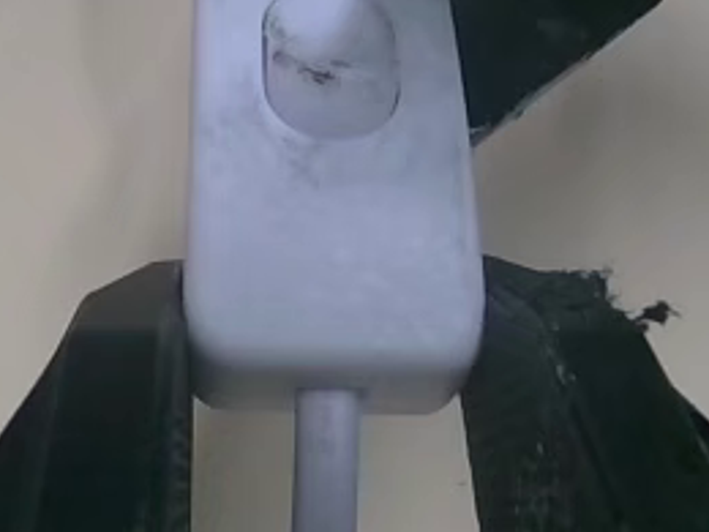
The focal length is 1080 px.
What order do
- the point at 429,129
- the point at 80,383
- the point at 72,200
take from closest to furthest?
the point at 80,383 → the point at 429,129 → the point at 72,200

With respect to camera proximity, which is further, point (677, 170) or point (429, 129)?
point (677, 170)

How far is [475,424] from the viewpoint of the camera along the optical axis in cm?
9.0

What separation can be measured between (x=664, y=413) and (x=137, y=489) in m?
0.034

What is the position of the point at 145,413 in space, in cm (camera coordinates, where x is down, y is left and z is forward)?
(1.0, 1.4, 7.0)

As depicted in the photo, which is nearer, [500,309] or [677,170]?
[500,309]

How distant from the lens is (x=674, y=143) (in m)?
0.330

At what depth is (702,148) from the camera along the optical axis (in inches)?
12.99

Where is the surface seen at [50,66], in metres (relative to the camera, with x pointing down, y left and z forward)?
(-0.060, 0.091, 0.312)

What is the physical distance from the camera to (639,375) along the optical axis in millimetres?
75

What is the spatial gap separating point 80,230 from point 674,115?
18.7cm

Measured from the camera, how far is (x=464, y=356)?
88mm

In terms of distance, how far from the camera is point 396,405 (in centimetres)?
9.3

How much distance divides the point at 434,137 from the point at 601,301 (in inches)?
0.82

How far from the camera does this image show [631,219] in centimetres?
30.1

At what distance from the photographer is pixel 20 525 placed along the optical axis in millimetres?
63

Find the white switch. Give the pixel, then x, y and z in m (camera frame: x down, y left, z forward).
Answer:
[328,121], at (-0.013, 0.002, 0.094)

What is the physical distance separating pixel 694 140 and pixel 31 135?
0.640ft
